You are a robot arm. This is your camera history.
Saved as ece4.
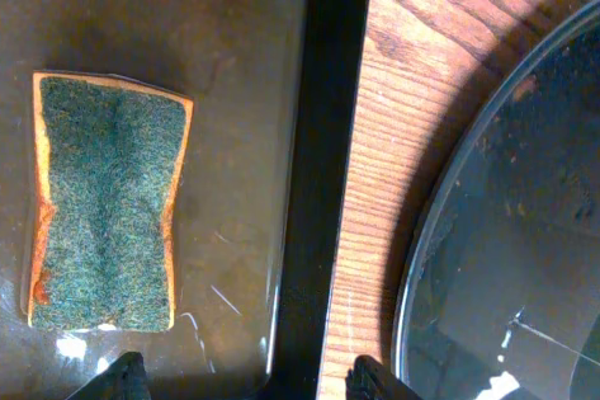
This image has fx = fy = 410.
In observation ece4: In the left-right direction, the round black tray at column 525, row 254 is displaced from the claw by 0.169 metres right.
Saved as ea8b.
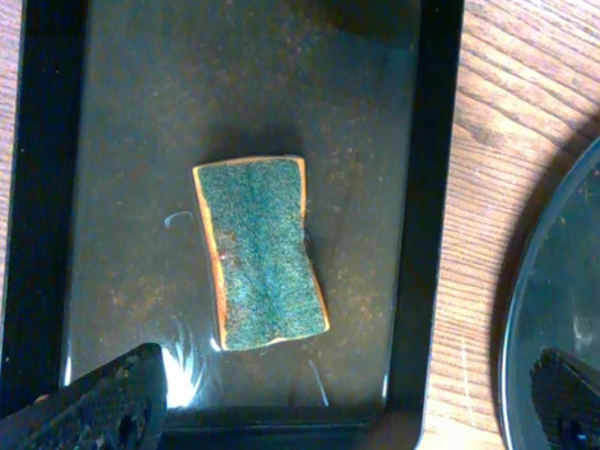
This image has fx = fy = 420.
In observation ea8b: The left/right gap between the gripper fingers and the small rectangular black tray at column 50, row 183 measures 0.137 metres left.
